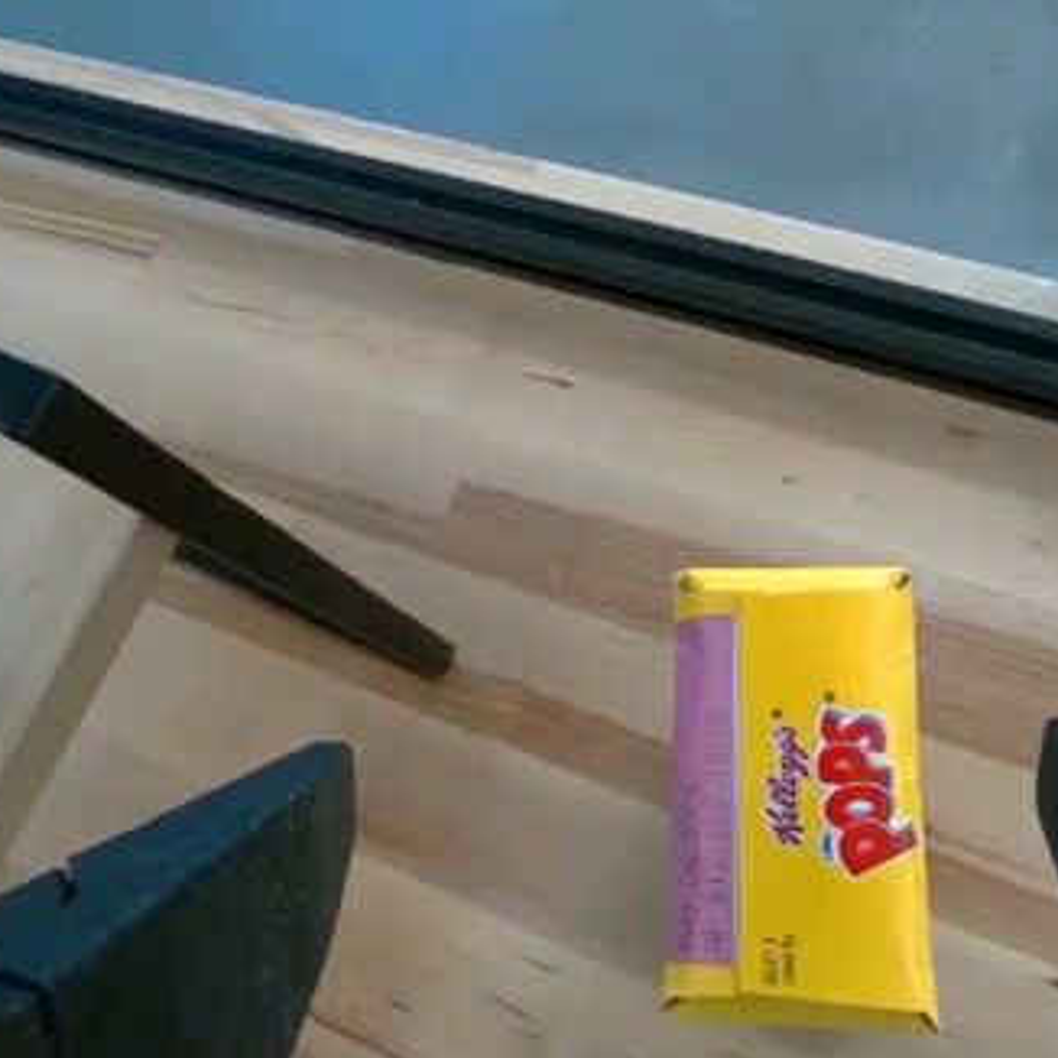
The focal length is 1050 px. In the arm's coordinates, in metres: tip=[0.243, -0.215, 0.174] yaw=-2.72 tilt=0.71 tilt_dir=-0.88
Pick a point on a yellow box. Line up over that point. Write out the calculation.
Yellow box: pixel (799, 796)
Where the gripper would land: (745, 822)
Error right in the image ≈ 0.008 m
Error up in the image ≈ 0.004 m
Image right, in the arm's axes = (cos(yaw), sin(yaw)) = (cos(-2.72), sin(-2.72)) = (-0.912, -0.409)
Image up, in the arm's axes = (-sin(yaw), cos(yaw)) = (0.409, -0.912)
Move = error right * image right + error up * image up = 0.008 * (-0.912, -0.409) + 0.004 * (0.409, -0.912) = (-0.006, -0.007) m
Target = tip + move = (0.243, -0.215) + (-0.006, -0.007) = (0.237, -0.222) m
Distance to move = sqrt((-0.006)^2 + (-0.007)^2) = 0.009 m
Lined up to begin with (within 0.02 m)? 0.009 < 0.02, so yes
